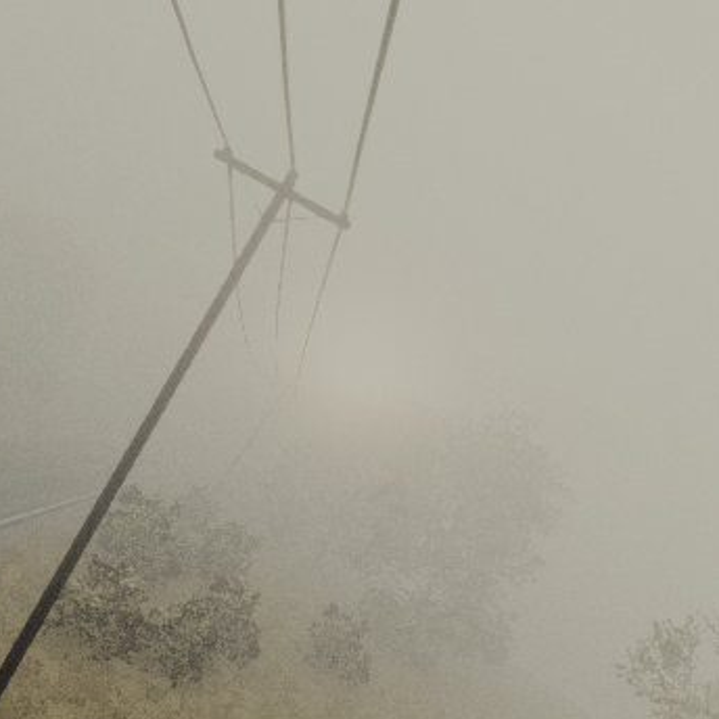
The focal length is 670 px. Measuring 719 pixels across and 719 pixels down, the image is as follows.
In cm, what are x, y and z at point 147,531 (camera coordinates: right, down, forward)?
(-813, 665, 2442)

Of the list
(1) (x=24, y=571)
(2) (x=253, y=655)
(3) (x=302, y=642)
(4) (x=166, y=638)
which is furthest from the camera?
(3) (x=302, y=642)

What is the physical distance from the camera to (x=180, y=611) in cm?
1769

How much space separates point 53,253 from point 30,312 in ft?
16.8

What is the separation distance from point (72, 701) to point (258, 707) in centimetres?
602

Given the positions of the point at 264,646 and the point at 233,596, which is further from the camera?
the point at 264,646

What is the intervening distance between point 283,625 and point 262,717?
415 inches

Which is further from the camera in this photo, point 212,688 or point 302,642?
point 302,642

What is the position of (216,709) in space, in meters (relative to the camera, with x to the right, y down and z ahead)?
(-3.98, 9.72, 17.41)

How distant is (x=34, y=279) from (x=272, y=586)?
3278 centimetres

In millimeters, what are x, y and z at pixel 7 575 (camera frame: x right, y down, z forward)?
(-10251, 6326, 18196)

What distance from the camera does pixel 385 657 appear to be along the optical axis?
111ft

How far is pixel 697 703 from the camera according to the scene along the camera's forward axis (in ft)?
56.0

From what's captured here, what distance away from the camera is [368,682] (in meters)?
27.7

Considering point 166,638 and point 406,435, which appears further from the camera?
point 406,435

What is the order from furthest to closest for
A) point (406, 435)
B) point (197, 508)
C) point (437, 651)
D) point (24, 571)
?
1. point (406, 435)
2. point (197, 508)
3. point (437, 651)
4. point (24, 571)

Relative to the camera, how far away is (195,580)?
2886 centimetres

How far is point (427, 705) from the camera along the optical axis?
27.3m

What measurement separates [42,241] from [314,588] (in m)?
34.0

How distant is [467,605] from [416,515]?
17.2ft
